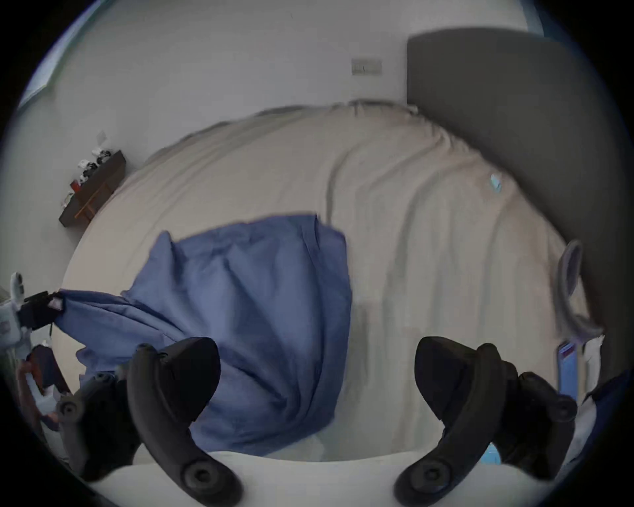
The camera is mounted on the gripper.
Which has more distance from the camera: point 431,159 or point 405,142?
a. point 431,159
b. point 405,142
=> b
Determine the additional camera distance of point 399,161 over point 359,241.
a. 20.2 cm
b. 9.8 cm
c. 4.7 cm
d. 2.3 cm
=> b
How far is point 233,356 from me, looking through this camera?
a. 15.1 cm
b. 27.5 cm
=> a
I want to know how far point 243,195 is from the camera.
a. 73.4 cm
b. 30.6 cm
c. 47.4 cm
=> b
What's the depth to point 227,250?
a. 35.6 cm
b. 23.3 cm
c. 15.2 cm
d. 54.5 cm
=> b
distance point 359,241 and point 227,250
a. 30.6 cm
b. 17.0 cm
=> b
